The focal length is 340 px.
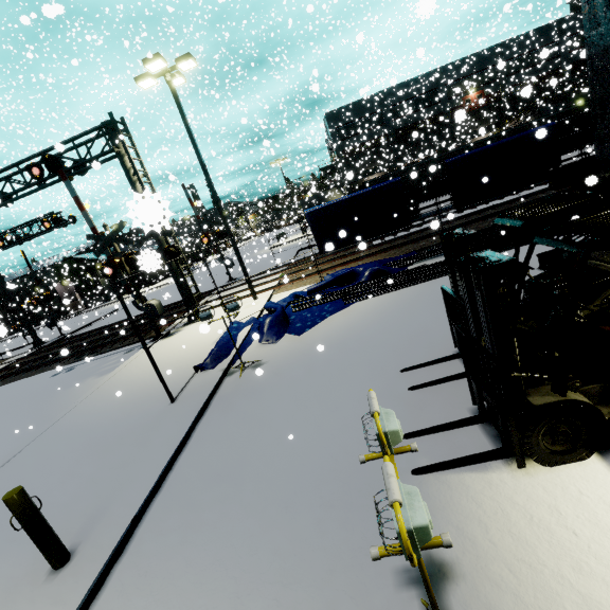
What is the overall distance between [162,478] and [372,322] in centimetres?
579

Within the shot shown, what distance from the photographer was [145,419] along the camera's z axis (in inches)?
292

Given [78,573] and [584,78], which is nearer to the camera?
[78,573]

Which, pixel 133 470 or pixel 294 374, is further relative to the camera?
pixel 294 374

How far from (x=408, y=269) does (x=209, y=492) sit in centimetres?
929

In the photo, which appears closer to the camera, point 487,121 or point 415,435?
point 415,435

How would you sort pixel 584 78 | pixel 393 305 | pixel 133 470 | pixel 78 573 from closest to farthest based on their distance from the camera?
pixel 78 573 → pixel 133 470 → pixel 393 305 → pixel 584 78

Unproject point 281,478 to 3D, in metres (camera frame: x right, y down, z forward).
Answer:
(-0.32, 2.37, 4.57)

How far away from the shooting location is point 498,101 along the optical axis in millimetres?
45849

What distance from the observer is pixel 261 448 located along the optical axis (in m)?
5.34

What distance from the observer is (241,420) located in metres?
6.34

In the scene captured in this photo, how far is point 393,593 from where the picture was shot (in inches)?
113

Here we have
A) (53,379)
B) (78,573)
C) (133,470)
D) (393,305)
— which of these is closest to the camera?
(78,573)

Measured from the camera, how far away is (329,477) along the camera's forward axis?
4.31 metres

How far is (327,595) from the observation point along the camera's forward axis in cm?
301

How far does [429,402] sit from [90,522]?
5206 mm

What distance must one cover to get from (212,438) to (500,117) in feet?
197

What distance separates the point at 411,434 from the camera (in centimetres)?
448

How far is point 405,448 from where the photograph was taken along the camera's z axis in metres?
2.54

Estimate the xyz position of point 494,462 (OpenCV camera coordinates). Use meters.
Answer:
(2.09, 1.75, 3.74)

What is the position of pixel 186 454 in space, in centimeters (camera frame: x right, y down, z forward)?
(-207, 264, 587)

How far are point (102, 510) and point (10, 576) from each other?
1142 millimetres

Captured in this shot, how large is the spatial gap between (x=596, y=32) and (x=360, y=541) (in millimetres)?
7422
